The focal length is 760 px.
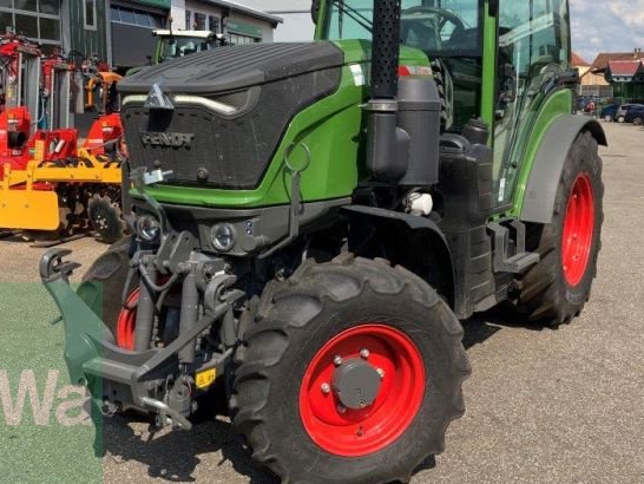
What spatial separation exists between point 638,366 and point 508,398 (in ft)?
3.38

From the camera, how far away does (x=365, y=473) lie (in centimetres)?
317

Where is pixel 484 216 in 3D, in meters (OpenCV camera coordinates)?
(0.84, -0.13, 3.93)

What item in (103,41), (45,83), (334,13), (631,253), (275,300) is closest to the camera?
(275,300)

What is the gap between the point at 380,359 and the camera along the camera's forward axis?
10.9 ft

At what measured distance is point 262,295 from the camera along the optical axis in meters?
3.24

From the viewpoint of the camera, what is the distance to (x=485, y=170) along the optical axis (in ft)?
12.7

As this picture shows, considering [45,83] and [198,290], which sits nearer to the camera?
[198,290]

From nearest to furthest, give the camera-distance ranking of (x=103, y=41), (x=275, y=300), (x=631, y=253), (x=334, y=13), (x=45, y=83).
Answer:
1. (x=275, y=300)
2. (x=334, y=13)
3. (x=631, y=253)
4. (x=45, y=83)
5. (x=103, y=41)

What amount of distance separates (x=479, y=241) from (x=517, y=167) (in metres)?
0.98

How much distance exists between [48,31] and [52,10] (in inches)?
22.9

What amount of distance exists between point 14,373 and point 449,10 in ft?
10.5

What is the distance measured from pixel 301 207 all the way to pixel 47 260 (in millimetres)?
1103

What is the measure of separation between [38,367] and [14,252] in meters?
3.71

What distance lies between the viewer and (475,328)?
5.21 m

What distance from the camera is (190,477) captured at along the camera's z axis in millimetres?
3310

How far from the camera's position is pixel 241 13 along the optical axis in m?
29.8

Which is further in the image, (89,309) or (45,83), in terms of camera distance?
(45,83)

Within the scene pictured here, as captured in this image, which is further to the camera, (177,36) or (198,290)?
(177,36)

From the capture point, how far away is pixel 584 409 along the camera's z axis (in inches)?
158

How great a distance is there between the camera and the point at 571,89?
5631 millimetres

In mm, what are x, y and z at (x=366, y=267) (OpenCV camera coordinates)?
(186, 106, 3212)

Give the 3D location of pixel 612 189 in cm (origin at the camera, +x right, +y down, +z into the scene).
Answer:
(497, -90, 1303)
